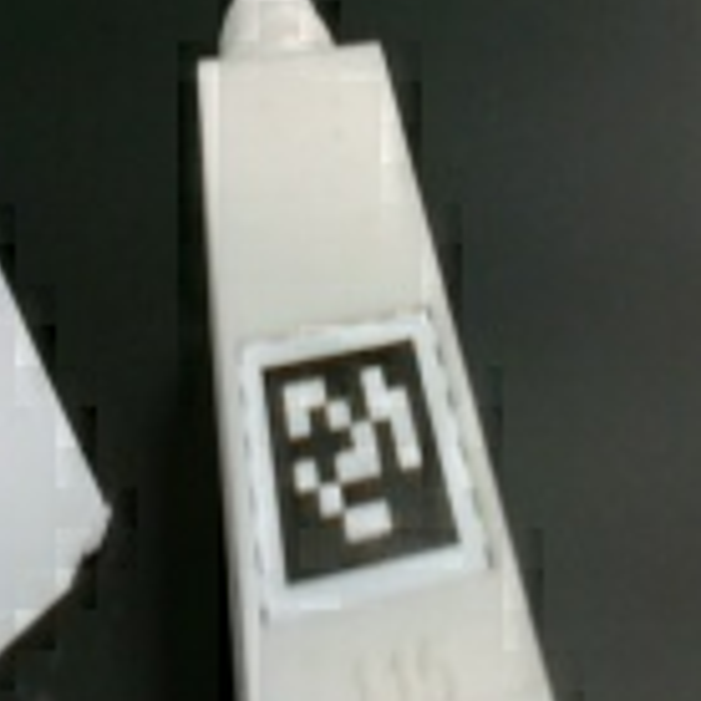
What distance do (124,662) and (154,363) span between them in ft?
0.120

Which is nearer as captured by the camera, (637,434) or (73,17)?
(637,434)

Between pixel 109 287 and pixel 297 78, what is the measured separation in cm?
4.9

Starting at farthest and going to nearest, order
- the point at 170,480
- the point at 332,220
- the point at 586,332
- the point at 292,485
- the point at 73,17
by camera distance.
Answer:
the point at 73,17
the point at 586,332
the point at 170,480
the point at 332,220
the point at 292,485

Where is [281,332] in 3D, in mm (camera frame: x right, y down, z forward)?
(-9, -1, 101)

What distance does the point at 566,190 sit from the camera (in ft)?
0.567

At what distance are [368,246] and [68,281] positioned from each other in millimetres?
71

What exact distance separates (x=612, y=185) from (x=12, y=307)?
12.3 cm

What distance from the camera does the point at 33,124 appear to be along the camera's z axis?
0.174 metres

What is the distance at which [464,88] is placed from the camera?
188mm

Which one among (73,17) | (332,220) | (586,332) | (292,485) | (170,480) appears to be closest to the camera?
(292,485)

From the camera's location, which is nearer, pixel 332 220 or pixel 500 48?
pixel 332 220

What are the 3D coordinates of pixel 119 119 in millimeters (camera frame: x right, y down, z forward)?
(-51, -29, 176)

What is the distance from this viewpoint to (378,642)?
82 mm

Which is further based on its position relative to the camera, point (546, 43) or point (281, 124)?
point (546, 43)

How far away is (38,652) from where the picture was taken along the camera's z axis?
4.60 inches

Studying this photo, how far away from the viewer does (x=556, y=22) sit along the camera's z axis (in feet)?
0.669

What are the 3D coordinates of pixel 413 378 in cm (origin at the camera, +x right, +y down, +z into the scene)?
(0.8, 0.2, 9.9)

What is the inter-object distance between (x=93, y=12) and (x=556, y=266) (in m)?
0.115

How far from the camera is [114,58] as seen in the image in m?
0.186

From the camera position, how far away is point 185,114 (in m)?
0.178

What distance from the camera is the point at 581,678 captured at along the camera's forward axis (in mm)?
120

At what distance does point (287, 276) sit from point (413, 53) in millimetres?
98
